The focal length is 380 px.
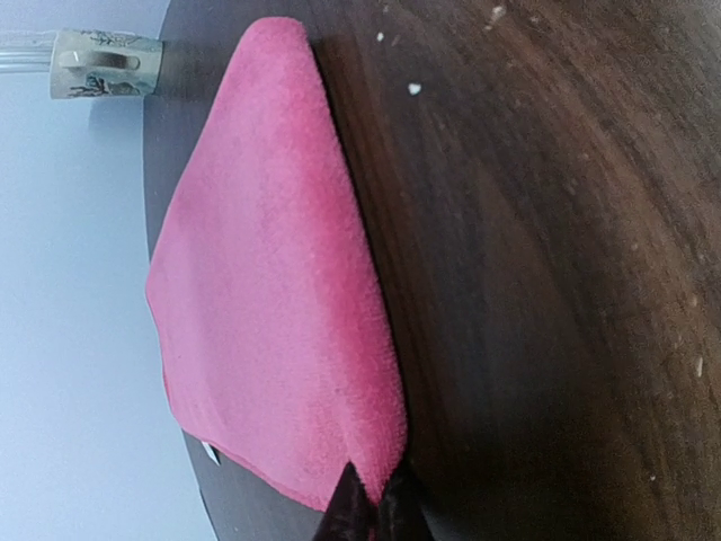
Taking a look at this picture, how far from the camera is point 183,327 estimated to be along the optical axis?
0.697 feet

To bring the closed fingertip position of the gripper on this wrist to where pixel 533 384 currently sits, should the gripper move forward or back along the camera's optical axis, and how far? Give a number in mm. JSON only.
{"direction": "back", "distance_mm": 30}

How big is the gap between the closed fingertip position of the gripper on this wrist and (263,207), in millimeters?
80

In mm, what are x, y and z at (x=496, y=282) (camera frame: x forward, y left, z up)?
(68, -23, 0)

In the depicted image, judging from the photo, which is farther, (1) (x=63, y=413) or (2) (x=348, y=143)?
(1) (x=63, y=413)

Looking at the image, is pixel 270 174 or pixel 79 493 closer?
pixel 270 174

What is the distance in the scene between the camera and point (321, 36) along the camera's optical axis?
10.3 centimetres

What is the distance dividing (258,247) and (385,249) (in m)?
0.041

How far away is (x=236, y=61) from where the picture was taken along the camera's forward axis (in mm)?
105

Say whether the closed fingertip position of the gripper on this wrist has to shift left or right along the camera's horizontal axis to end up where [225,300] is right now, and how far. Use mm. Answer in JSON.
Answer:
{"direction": "left", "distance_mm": 57}

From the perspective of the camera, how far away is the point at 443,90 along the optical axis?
72 mm

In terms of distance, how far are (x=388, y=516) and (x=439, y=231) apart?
0.060m

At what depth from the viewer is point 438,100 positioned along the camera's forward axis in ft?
0.239

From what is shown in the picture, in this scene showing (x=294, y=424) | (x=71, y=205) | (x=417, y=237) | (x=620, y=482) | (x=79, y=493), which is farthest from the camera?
(x=71, y=205)

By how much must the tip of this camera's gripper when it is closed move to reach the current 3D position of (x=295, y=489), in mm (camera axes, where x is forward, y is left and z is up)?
(18, 26, -16)

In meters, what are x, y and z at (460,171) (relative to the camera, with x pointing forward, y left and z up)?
(0.071, -0.018, 0.022)

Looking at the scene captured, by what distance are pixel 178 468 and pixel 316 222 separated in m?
0.410

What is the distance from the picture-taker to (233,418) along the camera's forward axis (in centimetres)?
15.3

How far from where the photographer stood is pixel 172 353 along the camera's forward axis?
25.5 cm

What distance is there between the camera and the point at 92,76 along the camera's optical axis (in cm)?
31.3

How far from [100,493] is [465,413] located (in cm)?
43.5

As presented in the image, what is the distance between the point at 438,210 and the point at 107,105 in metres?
0.613

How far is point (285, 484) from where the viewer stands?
0.117 metres

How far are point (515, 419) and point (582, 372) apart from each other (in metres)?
0.017

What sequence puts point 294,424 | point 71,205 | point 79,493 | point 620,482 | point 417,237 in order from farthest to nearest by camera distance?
point 71,205
point 79,493
point 294,424
point 417,237
point 620,482

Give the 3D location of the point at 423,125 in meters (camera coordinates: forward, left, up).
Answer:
(0.077, -0.011, 0.034)
